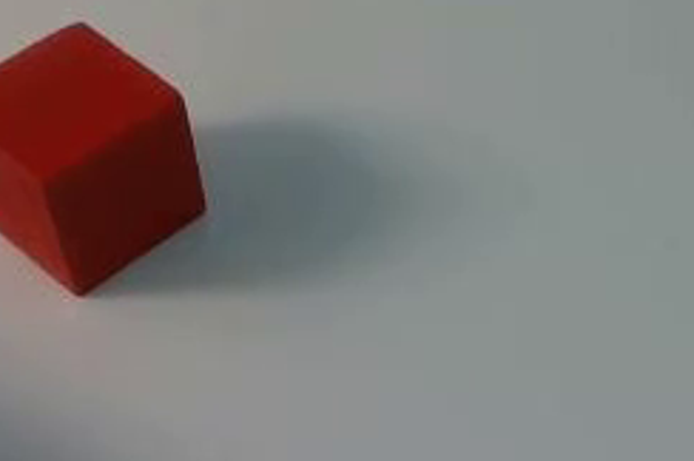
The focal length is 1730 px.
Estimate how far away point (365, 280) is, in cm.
51.2
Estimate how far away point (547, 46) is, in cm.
58.0
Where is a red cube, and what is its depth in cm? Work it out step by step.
Pixel: (69, 135)
Endpoints: (14, 54), (144, 251)
Apparent size = √((144 - 14)² + (251 - 54)²) = 236 px
Actual size ≈ 6.7 cm
Distance from the camera = focal length · actual size / apparent size = 1730 · 6.7 / 236 = 49.1 cm
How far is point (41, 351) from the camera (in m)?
0.495
